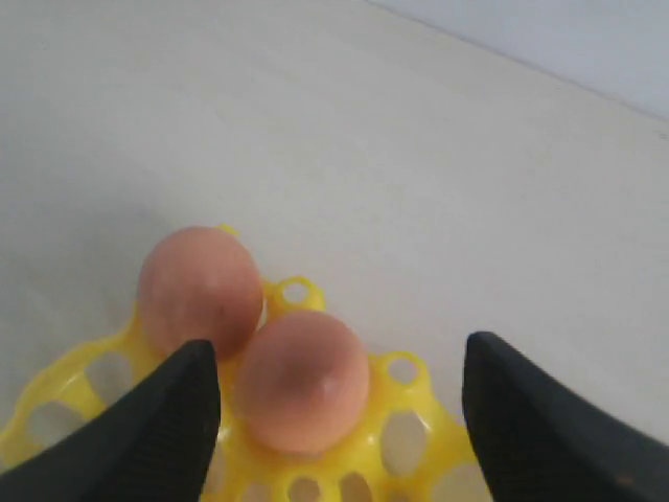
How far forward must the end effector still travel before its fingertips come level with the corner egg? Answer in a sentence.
The remaining forward travel before the fingers are even with the corner egg is 4.9 cm.

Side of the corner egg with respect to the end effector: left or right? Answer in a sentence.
To line up with the corner egg, the gripper must shift left.

